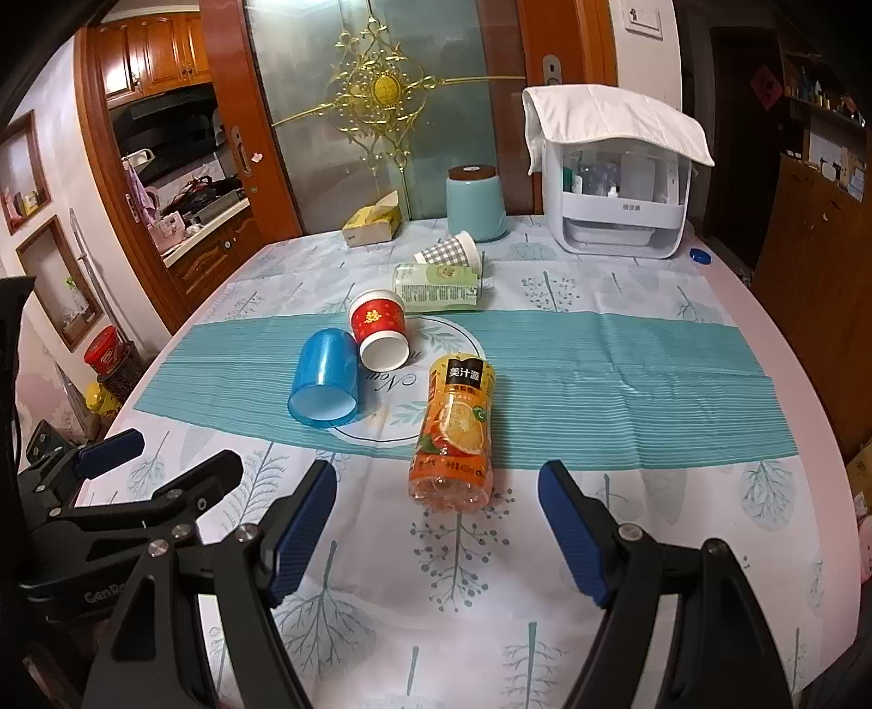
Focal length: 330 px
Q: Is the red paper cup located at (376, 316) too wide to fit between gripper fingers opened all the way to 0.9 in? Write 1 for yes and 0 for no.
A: 1
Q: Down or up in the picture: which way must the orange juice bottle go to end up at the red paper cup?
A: Up.
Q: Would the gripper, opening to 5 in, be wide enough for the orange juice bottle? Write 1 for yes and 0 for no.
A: 1
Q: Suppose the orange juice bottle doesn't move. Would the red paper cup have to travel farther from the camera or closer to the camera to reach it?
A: Closer.
